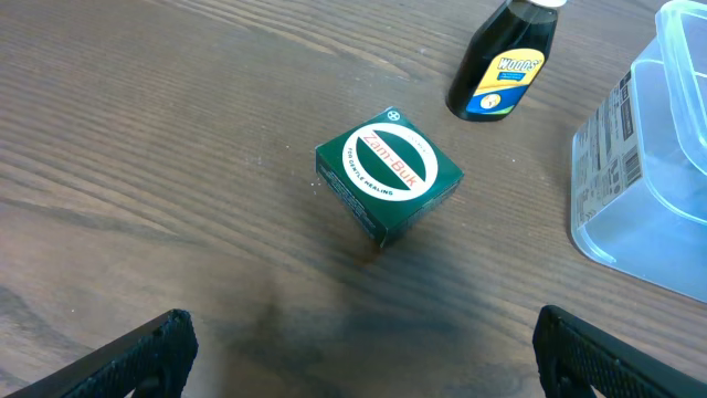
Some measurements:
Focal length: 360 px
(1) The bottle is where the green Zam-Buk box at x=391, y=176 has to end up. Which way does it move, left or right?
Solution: Right.
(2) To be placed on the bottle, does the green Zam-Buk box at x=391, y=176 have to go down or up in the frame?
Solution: Up.
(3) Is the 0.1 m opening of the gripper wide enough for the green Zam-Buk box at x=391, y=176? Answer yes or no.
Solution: Yes.
